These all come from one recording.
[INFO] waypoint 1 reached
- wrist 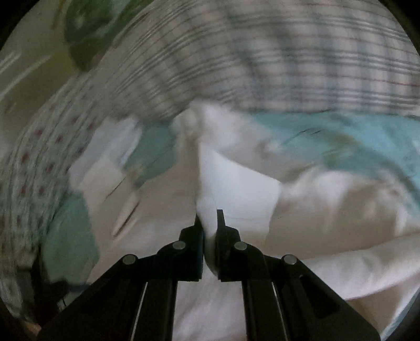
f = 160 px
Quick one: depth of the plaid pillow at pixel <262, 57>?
~229 mm
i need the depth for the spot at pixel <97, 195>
~439 mm
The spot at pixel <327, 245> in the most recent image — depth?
~147 mm
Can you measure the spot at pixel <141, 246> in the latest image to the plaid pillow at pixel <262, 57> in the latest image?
~412 mm
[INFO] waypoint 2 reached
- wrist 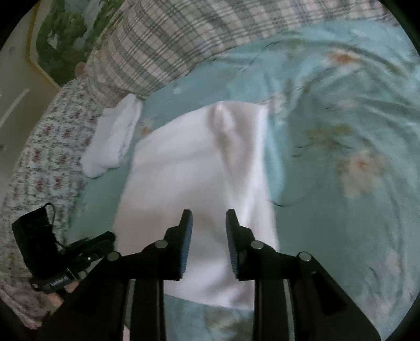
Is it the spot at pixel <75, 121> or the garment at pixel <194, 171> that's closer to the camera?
The garment at pixel <194, 171>
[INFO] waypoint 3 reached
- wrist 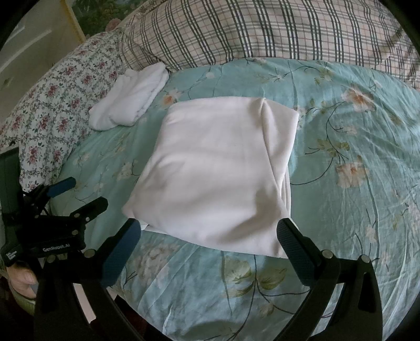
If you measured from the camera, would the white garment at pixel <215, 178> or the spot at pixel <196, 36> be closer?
The white garment at pixel <215, 178>
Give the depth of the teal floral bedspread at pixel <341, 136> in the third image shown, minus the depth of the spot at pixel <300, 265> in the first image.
163 mm
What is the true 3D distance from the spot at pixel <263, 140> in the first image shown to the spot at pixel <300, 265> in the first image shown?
~261 mm
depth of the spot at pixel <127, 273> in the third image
~201 mm
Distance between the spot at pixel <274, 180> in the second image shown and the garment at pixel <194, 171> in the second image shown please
~102 mm
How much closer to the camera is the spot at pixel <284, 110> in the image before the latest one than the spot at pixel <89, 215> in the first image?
182 mm
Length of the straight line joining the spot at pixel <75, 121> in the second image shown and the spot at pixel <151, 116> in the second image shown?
~421 mm
